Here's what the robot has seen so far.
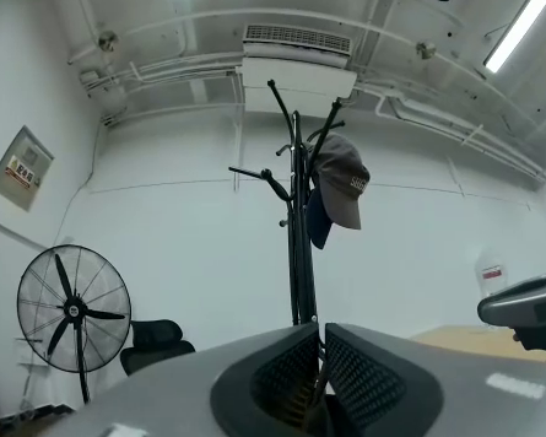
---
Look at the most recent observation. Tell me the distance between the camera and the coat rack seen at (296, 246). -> About 39 cm
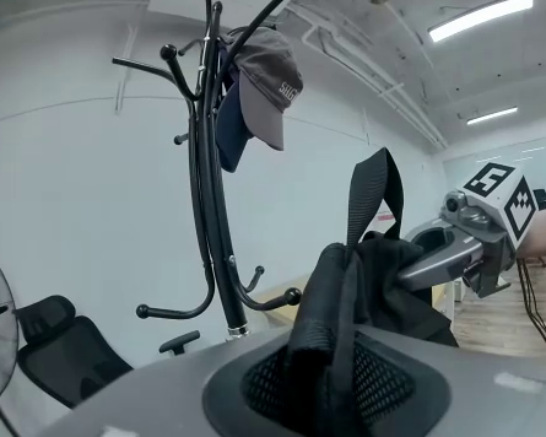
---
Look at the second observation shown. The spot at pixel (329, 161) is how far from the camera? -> About 176 cm
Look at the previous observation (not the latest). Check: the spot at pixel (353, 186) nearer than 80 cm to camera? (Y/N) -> Y
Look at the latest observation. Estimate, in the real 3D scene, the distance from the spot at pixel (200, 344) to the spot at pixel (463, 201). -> About 130 cm
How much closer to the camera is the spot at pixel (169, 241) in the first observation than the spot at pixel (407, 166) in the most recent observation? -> 154 cm
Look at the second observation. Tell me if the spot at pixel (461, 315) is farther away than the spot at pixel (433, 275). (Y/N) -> Y
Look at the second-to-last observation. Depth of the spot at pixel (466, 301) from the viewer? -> About 102 cm
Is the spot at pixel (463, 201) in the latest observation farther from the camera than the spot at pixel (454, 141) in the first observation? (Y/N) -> N
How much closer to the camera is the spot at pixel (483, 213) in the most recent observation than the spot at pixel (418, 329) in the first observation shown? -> 87 cm
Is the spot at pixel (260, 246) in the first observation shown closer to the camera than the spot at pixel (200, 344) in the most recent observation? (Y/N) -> N
